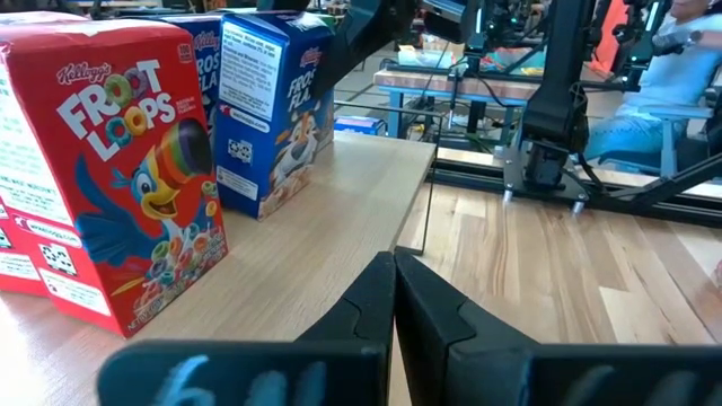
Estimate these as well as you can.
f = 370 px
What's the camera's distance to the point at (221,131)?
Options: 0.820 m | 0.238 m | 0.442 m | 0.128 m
0.238 m
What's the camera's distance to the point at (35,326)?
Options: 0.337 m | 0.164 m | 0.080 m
0.164 m
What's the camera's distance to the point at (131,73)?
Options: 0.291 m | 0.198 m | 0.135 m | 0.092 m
0.135 m
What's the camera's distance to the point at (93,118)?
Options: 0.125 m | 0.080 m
0.125 m
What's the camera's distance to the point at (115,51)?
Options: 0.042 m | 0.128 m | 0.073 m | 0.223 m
0.128 m
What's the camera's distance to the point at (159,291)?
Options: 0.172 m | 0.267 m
0.172 m
